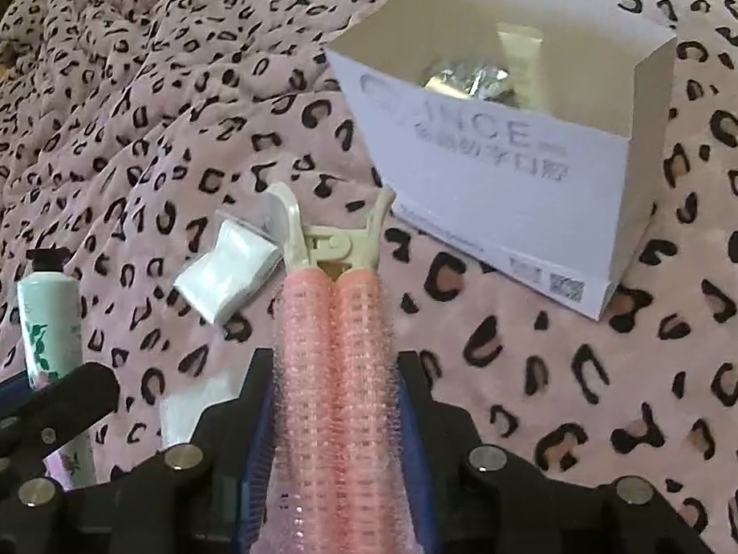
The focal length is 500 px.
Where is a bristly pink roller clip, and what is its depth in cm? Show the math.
Position in the image: (340, 436)
Opposite edges: (279, 407), (397, 402)
Apparent size = √((397 − 279)² + (407 − 402)²) = 118 px
Physical size ≈ 2.6 cm
Depth = focal length × physical size ÷ apparent size = 500 × 2.6 ÷ 118 = 11.0 cm
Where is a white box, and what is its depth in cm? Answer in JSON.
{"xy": [549, 197], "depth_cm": 24.8}
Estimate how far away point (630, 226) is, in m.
0.272
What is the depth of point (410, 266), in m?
0.395
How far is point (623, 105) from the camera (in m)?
0.275
